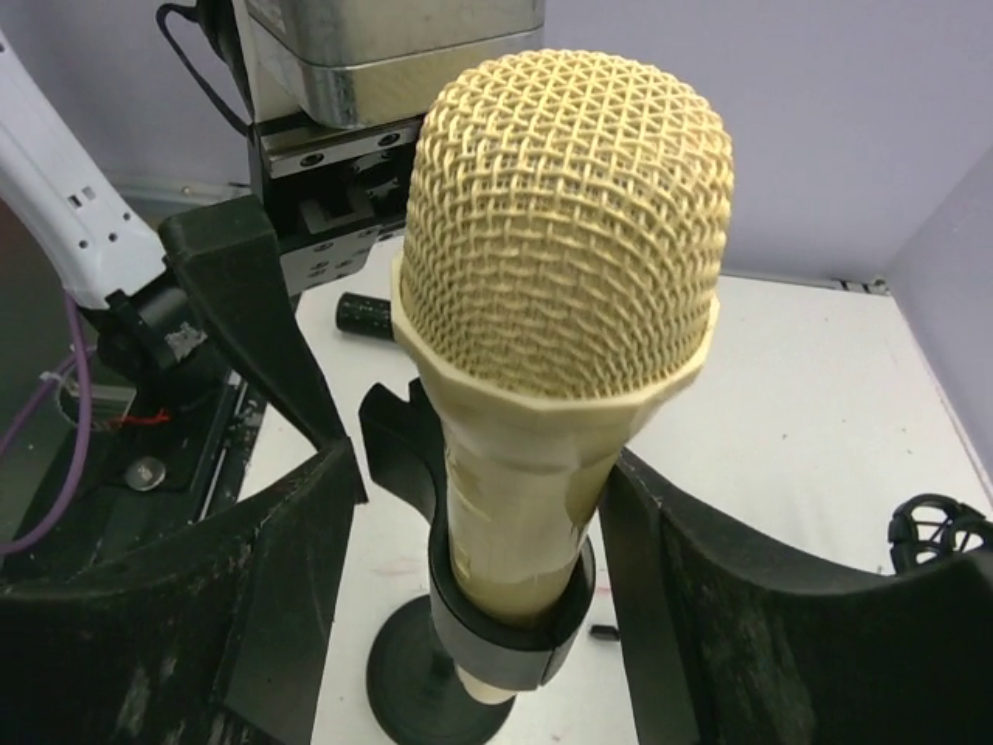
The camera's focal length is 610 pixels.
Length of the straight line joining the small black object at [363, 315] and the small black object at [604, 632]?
approximately 35.7 cm

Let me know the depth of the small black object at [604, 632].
approximately 46.5 cm

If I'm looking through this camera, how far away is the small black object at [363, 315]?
approximately 59.4 cm

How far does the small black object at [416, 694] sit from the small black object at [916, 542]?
approximately 33.2 cm

